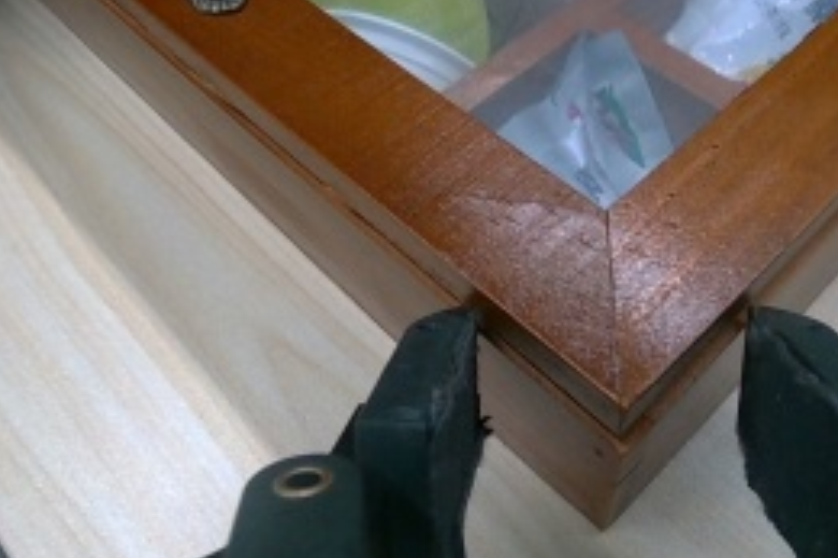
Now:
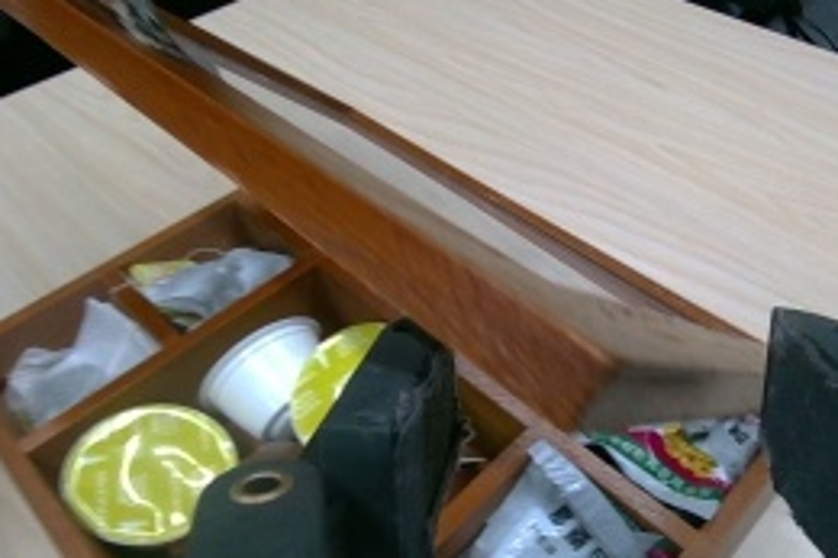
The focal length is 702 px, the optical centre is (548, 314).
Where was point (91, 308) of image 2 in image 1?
out of view
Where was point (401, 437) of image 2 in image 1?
on the gripper
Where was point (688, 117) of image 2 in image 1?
out of view
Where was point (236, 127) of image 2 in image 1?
moved
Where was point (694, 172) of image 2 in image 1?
out of view
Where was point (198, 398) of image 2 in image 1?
out of view
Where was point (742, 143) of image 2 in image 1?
out of view
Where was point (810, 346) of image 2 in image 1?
on the gripper
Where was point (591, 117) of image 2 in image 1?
out of view
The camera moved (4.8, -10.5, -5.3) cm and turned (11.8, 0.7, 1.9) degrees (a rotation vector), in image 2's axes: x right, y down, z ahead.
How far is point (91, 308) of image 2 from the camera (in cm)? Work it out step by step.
In image 1: out of view, so can't triangulate
Depth by eye ≈ 27.5 cm
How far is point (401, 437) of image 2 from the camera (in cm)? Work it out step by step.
In image 1: it moves with the camera, so can't triangulate
Depth by eye ≈ 6.9 cm
